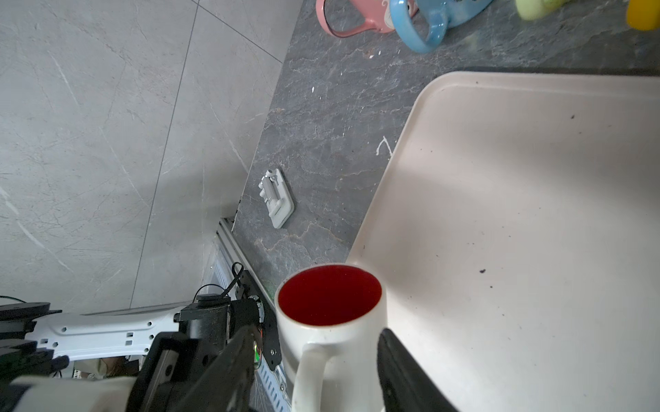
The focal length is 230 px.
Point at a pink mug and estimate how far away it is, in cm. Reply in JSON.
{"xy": [374, 22], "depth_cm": 30.8}
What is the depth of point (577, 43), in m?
0.19
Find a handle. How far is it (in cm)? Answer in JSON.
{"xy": [306, 399], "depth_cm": 12.0}
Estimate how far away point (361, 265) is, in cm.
31.2
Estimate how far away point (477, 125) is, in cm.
23.3
